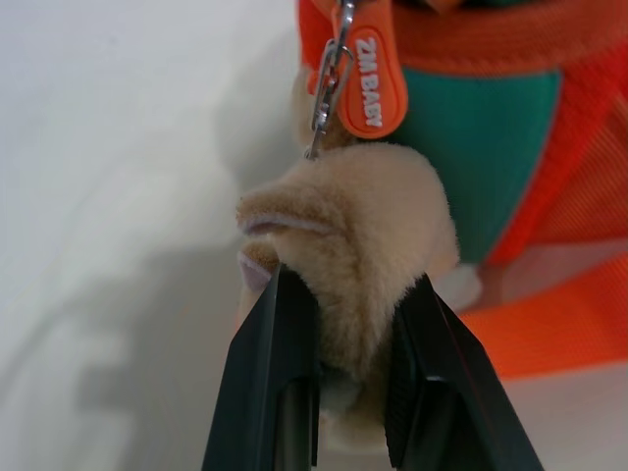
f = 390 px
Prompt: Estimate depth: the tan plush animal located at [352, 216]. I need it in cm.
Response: 6.9 cm.

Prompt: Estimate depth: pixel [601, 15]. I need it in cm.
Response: 6.8 cm.

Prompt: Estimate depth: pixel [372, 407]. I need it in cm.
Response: 7.2 cm.

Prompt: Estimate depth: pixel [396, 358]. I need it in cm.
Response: 6.3 cm.

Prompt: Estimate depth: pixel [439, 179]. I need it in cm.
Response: 9.3 cm.

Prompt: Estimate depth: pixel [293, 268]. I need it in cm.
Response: 6.9 cm.

